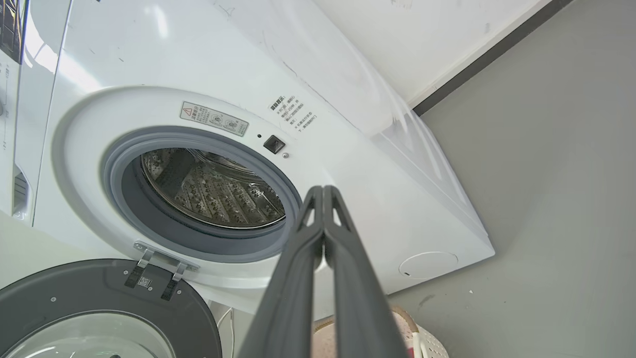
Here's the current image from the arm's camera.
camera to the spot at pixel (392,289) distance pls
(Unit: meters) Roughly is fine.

0.58 m

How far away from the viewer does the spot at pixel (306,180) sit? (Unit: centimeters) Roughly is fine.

38 cm

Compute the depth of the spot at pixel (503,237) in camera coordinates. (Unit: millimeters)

502 mm

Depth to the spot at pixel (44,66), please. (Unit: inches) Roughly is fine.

10 in

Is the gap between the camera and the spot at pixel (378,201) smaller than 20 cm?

No

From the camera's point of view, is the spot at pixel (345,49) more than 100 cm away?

No

